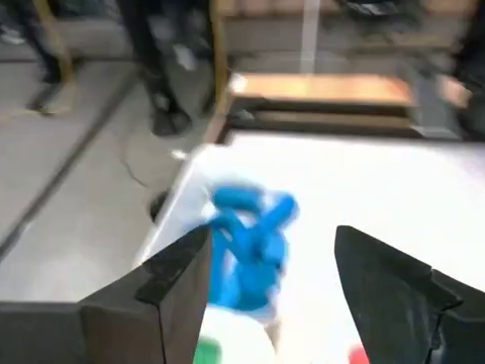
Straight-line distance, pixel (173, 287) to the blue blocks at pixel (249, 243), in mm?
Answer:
around 295mm
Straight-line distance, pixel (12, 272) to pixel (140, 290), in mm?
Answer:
around 1752mm
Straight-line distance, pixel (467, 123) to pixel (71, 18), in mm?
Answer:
around 3949mm
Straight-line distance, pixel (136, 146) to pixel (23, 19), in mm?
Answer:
around 1370mm
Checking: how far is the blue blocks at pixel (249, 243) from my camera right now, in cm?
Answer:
around 35.9cm
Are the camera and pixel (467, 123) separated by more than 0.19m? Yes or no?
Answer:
yes
